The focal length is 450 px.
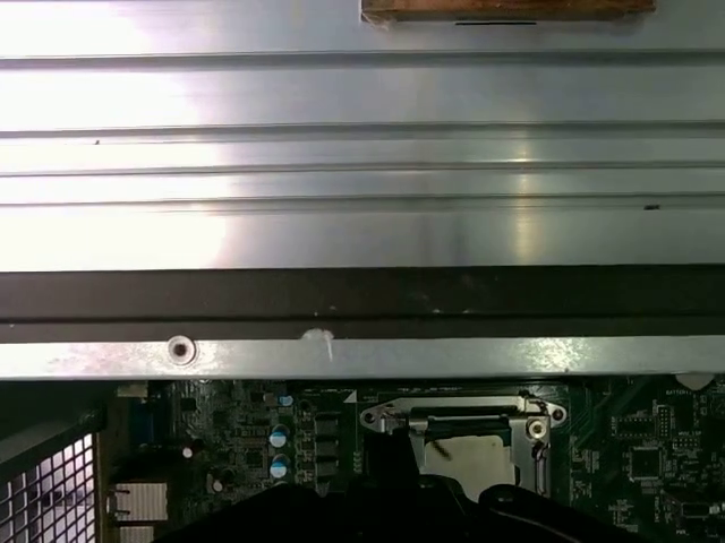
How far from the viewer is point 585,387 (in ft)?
0.73

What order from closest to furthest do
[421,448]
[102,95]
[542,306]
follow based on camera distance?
[542,306]
[421,448]
[102,95]

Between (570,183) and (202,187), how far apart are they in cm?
21.0

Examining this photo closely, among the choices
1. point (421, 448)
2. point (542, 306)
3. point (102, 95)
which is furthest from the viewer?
point (102, 95)

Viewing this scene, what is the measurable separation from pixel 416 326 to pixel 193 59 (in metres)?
0.24

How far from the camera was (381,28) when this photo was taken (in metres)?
0.24

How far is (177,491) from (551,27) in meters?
0.31

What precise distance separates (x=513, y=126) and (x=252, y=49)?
15.1 cm

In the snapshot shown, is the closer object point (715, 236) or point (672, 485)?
point (672, 485)

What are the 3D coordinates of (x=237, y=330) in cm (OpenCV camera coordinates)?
(-2.0, 0.9, 7.4)

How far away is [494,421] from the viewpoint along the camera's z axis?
22.0 centimetres

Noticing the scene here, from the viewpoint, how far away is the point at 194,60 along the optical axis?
0.24 meters

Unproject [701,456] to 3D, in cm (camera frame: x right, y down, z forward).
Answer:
(17.2, 9.1, 22.4)

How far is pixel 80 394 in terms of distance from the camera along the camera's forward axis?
0.467 ft

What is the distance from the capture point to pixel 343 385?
8.76 inches

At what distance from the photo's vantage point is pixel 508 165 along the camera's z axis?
25.4 centimetres

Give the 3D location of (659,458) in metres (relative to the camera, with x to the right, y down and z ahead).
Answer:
(0.151, 0.092, 0.224)

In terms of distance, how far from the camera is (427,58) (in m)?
0.24

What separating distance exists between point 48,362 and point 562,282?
0.09 m

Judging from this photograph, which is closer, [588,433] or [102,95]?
[588,433]

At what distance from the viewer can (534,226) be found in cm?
25.7

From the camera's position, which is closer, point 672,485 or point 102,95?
point 672,485

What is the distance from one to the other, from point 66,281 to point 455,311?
64 mm
